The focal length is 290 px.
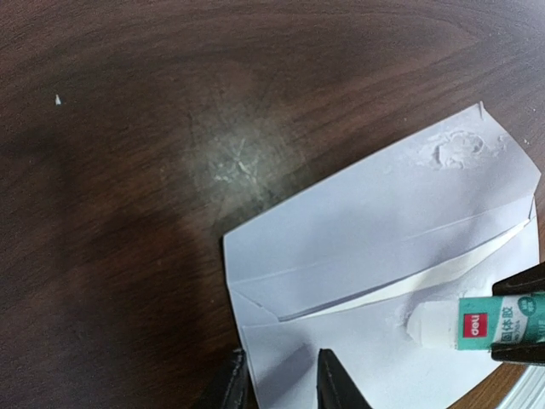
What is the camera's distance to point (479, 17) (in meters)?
0.155

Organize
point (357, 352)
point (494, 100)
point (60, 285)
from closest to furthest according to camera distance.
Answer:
point (60, 285), point (357, 352), point (494, 100)

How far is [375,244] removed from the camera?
110 mm

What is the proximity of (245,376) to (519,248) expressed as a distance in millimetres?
182

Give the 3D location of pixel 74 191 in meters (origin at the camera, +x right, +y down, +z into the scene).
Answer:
(-0.071, -0.008, 0.081)

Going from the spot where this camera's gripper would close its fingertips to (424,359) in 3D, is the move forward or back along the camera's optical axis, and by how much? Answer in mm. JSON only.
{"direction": "forward", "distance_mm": 24}

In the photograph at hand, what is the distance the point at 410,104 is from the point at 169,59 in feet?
0.354

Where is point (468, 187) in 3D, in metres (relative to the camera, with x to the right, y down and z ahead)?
(0.099, -0.014, 0.128)

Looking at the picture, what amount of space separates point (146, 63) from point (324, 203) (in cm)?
8.5

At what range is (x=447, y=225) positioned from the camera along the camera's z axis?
12.2cm

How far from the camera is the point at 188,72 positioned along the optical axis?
0.307 feet

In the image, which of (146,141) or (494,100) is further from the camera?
(494,100)

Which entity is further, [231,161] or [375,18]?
[375,18]

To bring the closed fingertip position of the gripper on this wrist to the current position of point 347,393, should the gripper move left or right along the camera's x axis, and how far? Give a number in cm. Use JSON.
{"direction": "right", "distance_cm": 1.7}

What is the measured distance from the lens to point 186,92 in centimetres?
9.3

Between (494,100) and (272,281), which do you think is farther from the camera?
(494,100)

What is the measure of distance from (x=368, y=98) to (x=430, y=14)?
0.095 m

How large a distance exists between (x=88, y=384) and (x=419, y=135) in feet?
0.577

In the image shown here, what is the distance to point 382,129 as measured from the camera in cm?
11.6

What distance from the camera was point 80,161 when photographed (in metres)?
0.082

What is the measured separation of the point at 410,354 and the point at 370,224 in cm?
6.8

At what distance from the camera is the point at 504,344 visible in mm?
78

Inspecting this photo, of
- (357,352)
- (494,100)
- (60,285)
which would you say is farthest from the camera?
(494,100)

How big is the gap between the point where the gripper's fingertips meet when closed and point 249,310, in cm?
2.3

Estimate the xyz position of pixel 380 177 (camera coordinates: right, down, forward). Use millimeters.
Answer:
(41, -15, 112)

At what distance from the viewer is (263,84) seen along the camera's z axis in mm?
101

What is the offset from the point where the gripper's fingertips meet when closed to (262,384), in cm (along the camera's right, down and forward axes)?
(-0.8, 1.2, 0.3)
